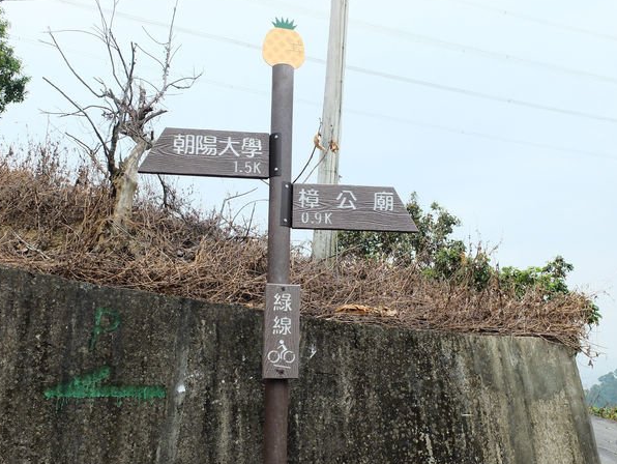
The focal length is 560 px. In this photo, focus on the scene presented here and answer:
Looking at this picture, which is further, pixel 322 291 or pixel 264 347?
pixel 322 291

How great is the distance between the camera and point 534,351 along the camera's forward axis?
4362 mm

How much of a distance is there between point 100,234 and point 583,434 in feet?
13.7

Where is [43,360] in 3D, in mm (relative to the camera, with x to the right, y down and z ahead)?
(-1641, 802, 3437)

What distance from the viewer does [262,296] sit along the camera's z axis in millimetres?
4047

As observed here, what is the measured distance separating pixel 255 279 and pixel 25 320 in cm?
156

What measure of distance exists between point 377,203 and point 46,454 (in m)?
2.44

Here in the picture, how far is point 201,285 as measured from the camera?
3.97 metres

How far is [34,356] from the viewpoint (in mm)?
3431

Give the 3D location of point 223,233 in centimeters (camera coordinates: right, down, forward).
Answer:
(-78, 2, 510)

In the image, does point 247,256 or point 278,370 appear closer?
point 278,370

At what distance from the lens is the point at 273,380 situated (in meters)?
2.82

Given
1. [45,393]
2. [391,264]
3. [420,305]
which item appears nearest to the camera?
[45,393]

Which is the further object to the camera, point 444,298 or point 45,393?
point 444,298

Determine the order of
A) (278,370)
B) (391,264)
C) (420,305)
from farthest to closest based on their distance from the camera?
(391,264) > (420,305) > (278,370)

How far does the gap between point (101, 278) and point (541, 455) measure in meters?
3.41

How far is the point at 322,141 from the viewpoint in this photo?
5889mm

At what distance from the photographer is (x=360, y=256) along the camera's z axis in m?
5.94

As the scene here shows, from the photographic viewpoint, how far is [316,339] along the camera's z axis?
150 inches

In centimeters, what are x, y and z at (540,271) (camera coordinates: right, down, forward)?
(266, 46, 631)

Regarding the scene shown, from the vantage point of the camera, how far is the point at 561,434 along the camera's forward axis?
417cm

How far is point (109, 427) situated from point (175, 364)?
54cm

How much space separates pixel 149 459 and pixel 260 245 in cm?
203
